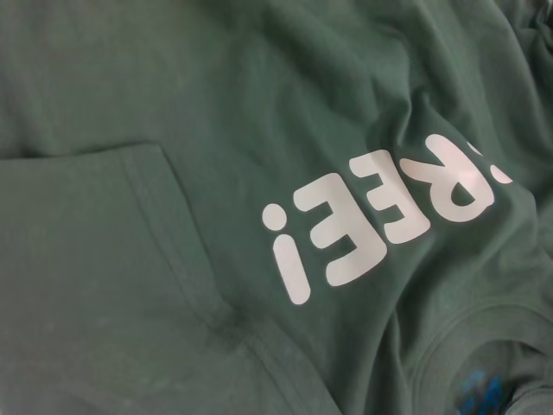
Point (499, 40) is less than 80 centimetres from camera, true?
yep
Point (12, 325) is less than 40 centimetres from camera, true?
yep
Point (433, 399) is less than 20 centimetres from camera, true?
nope
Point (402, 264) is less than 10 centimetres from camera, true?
nope
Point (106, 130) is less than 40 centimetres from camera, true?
yep
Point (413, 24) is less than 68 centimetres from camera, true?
yep
